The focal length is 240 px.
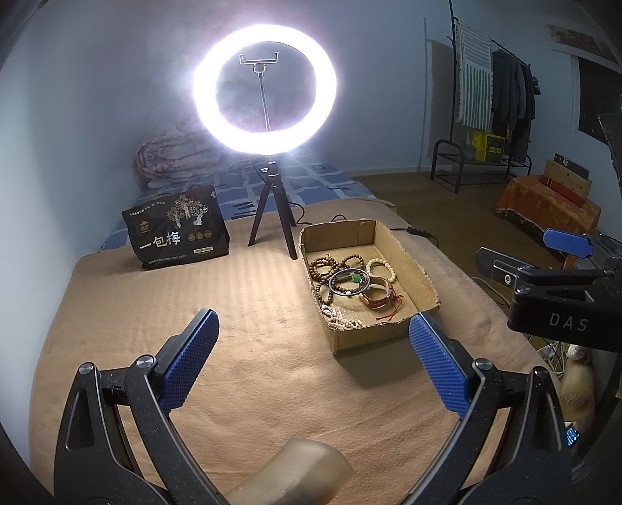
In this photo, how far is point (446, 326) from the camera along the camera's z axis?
332 mm

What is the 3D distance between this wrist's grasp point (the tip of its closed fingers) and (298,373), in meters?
0.211

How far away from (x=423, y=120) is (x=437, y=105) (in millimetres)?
234

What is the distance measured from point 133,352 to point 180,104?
1.511 metres

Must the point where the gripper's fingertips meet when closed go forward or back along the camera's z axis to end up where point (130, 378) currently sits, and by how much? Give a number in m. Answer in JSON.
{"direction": "back", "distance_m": 0.076}

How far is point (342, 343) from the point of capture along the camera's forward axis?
0.955 feet

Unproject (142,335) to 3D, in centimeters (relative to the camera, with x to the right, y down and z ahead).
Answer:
(-30.2, 16.2, 32.6)

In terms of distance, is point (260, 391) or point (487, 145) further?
point (487, 145)

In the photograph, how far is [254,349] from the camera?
32.2 centimetres

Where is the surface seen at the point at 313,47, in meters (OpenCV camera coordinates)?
(0.004, -0.350, 0.319)

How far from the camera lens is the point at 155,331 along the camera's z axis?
338mm

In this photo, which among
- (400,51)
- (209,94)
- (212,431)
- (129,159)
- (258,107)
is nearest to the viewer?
(212,431)

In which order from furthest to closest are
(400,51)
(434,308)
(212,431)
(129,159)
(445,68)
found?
(445,68)
(400,51)
(129,159)
(434,308)
(212,431)

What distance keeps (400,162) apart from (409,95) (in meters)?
0.631

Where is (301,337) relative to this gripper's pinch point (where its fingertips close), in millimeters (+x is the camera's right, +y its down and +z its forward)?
(-15, 103, 208)

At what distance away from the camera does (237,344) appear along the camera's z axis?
328 millimetres

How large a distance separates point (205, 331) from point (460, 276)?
499 mm

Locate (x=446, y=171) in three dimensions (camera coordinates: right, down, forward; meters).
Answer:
(1.340, -0.727, 2.035)

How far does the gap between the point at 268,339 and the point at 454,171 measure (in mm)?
2503

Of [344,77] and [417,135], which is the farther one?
[417,135]

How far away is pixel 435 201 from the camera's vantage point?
1512 mm

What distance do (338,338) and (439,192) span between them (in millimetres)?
1752

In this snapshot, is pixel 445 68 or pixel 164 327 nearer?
pixel 164 327

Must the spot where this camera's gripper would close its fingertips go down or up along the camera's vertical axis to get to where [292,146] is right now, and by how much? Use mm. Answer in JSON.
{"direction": "up", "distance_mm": 225}

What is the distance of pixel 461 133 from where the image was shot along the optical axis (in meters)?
1.840

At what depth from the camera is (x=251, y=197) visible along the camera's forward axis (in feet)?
2.737

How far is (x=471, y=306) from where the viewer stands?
0.357 meters
